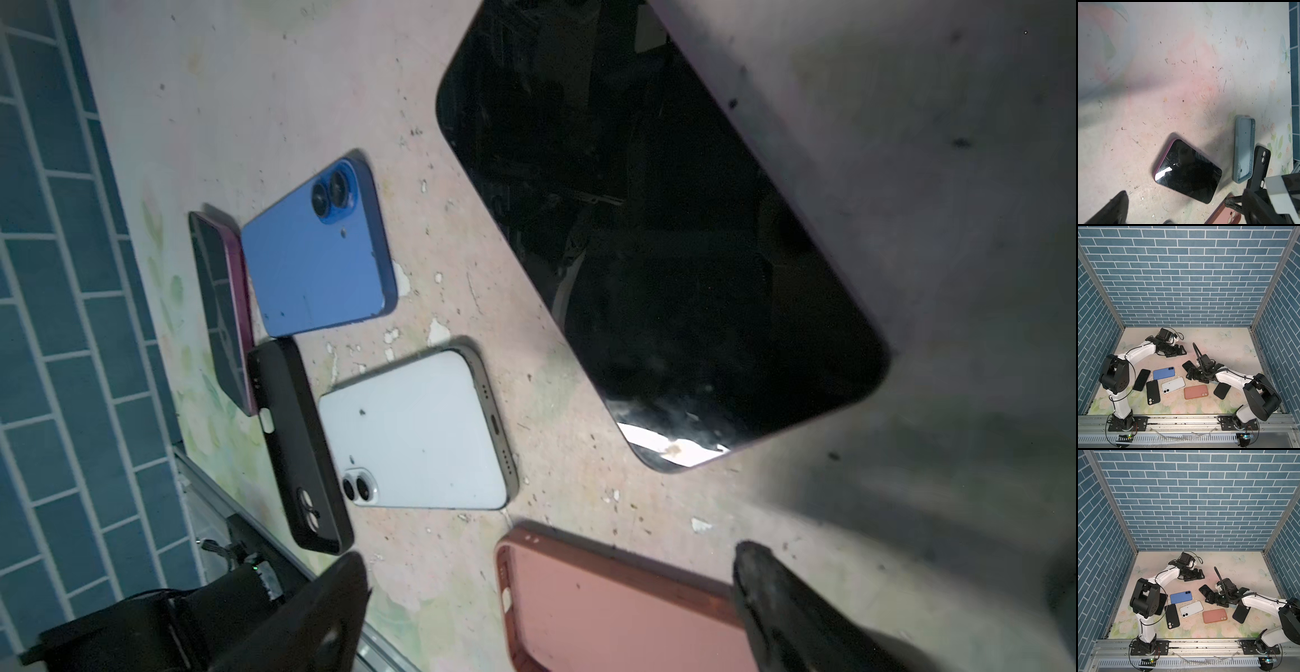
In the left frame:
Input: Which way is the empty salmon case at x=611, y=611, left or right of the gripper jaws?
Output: Right
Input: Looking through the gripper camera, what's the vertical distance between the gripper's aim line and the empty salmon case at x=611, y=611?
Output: 0.06 m down
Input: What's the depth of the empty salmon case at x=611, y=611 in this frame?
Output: 0.15 m
